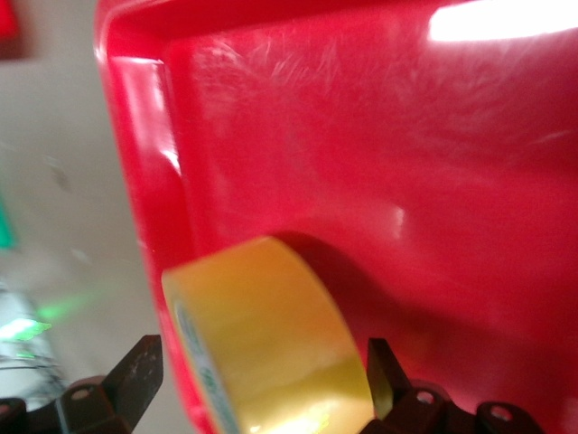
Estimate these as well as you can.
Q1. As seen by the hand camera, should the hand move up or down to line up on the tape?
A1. Up.

